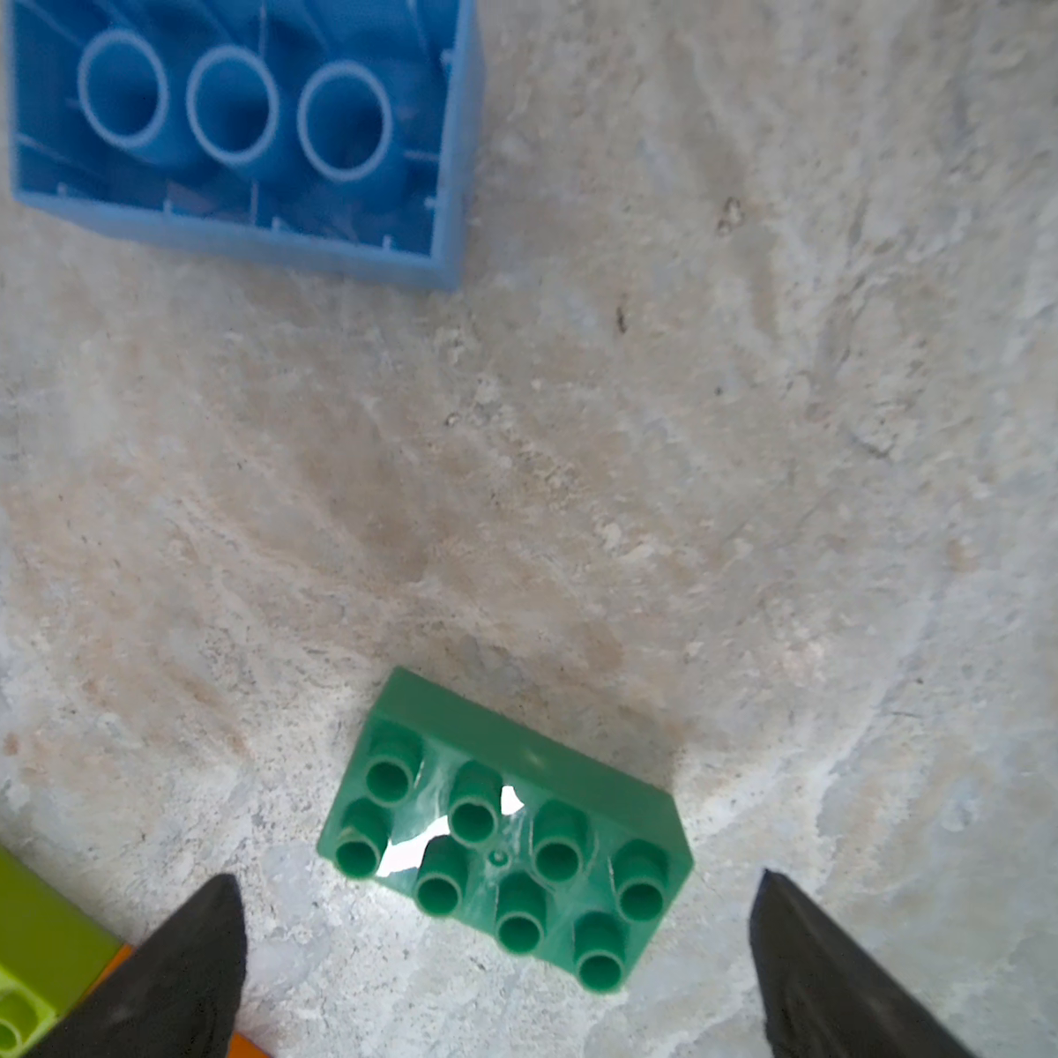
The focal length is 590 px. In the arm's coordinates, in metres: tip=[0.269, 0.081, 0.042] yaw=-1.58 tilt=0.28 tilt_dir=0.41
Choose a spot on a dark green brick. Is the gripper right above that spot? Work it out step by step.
Dark green brick: pixel (503, 843)
Going straight down, the gripper lands at: (501, 843)
Gap right in the picture ~ 0.000 m
Gap up in the picture ~ 0.000 m
Picture right, in the arm's axes = (cos(yaw), sin(yaw)) = (cos(-1.58), sin(-1.58)) = (-0.009, -1.000)
Picture up, in the arm's axes = (-sin(yaw), cos(yaw)) = (1.000, -0.009)
Move = gap right * picture right + gap up * picture up = 0.000 * (-0.009, -1.000) + 0.000 * (1.000, -0.009) = (0.000, 0.000) m
New position = tip + move = (0.269, 0.081) + (0.000, 0.000) = (0.269, 0.081) m
Length of the move = sqrt(0.000**2 + 0.000**2) = 0.000 m
Lined up (within 0.02 m)? 0.000 < 0.02, so yes
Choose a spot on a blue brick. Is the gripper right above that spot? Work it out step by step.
Blue brick: pixel (236, 137)
Going straight down, the gripper lands at: (501, 843)
Gap right in the picture ~ -0.041 m
Gap up in the picture ~ 0.109 m
Picture right, in the arm's axes = (cos(yaw), sin(yaw)) = (cos(-1.58), sin(-1.58)) = (-0.009, -1.000)
Picture up, in the arm's axes = (-sin(yaw), cos(yaw)) = (1.000, -0.009)
Move = gap right * picture right + gap up * picture up = -0.041 * (-0.009, -1.000) + 0.109 * (1.000, -0.009) = (0.109, 0.040) m
New position = tip + move = (0.269, 0.081) + (0.109, 0.040) = (0.378, 0.121) m
Length of the move = sqrt(0.109**2 + 0.040**2) = 0.116 m
Lined up (within 0.02 m)? 0.116 >= 0.02, so no
